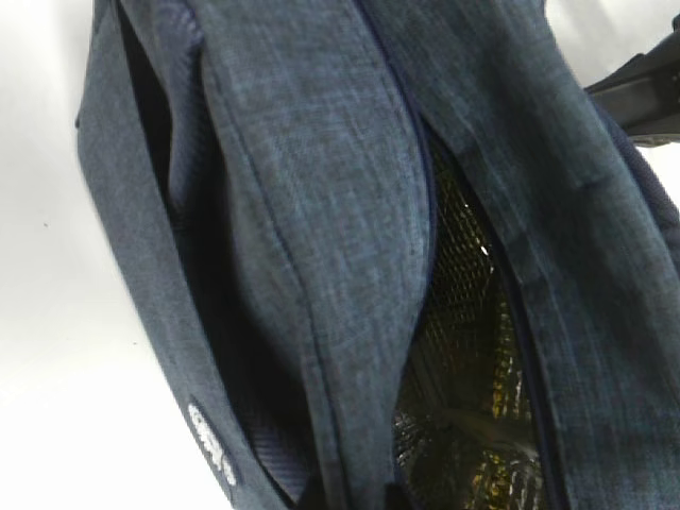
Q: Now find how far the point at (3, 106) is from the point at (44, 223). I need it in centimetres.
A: Approximately 6.6 cm
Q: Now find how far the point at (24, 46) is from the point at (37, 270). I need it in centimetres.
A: Approximately 12.1 cm
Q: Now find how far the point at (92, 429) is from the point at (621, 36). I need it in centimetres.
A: Approximately 44.5 cm
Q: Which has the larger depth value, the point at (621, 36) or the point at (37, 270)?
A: The point at (621, 36)
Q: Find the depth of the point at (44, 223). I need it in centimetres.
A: Approximately 28.0 cm
